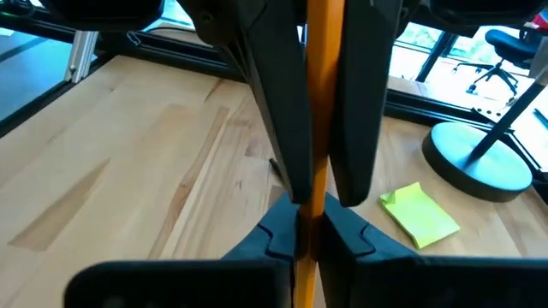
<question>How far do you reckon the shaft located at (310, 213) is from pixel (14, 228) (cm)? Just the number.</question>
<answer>29.8</answer>
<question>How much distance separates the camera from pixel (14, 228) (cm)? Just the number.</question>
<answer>24.5</answer>
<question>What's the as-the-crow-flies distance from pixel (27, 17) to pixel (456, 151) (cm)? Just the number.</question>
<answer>75.0</answer>
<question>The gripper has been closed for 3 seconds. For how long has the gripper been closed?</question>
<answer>3 seconds</answer>
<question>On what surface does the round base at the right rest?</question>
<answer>A light wooden tabletop</answer>
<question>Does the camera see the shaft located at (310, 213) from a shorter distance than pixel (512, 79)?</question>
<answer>yes</answer>
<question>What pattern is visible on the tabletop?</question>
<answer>Wood grain in joined strips</answer>
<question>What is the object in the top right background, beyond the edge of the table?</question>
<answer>An office chair</answer>
